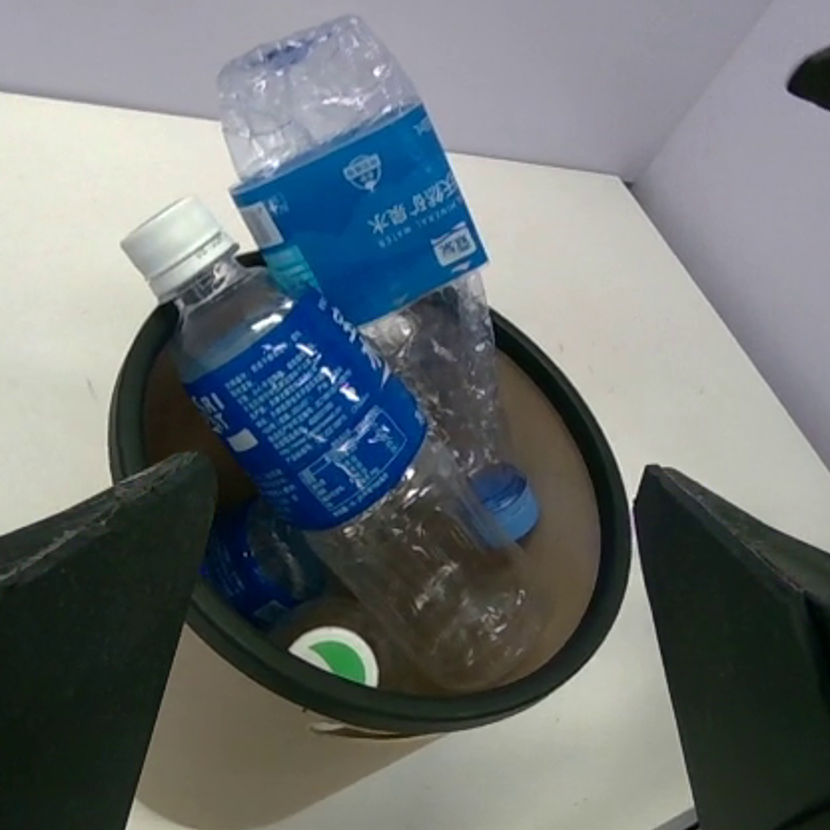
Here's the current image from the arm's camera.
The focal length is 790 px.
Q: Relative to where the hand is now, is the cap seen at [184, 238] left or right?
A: Left
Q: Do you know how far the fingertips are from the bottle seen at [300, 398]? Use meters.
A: 0.114 metres
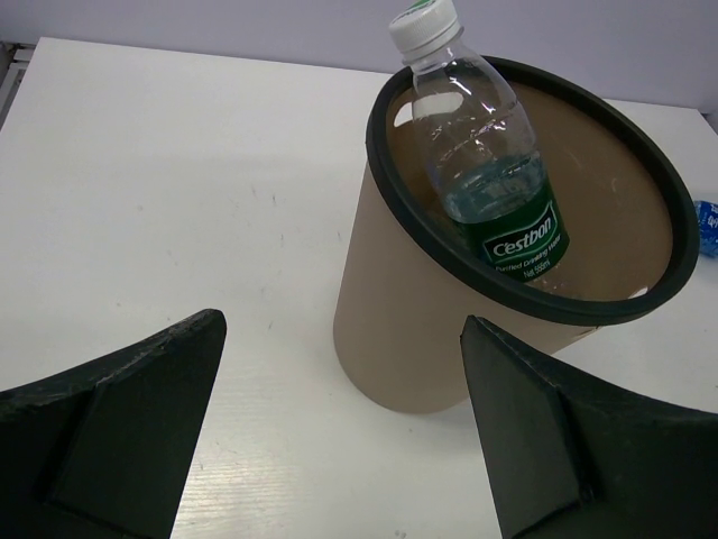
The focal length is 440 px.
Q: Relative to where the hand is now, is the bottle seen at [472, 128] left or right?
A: Right
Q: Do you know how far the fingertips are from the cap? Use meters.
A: 0.151 metres
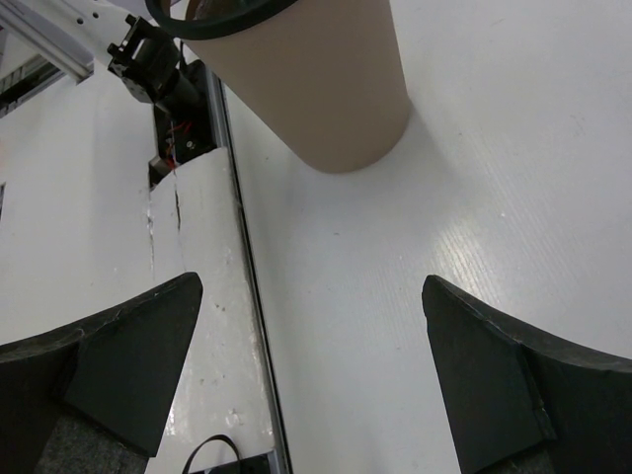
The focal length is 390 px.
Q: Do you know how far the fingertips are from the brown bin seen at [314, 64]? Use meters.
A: 0.217 metres
